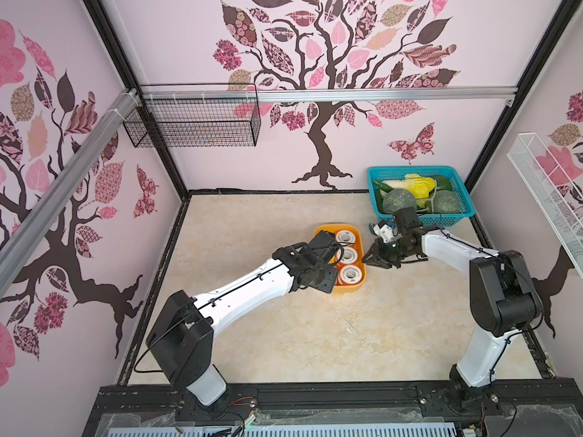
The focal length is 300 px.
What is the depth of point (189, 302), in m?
0.457
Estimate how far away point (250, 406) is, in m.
0.745
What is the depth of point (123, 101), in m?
0.845
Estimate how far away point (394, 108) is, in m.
1.018
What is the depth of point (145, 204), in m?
1.009
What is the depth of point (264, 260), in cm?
103.6
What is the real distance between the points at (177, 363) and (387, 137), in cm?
97.1
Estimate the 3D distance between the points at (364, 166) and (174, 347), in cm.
96.9
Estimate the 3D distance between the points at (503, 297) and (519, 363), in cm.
47.2
